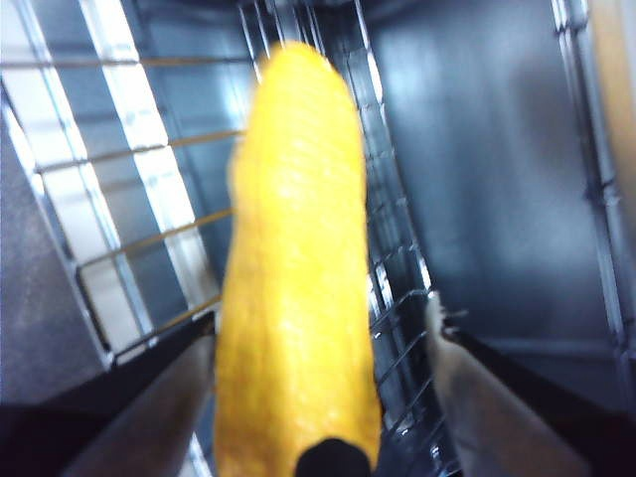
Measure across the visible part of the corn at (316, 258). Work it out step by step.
Real size ≈ 4.0 cm
Endpoints: (229, 258), (367, 258)
Size in pixels = 367 - 229 = 138 px
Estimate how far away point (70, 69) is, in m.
0.17
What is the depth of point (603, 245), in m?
0.20
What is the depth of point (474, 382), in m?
0.10
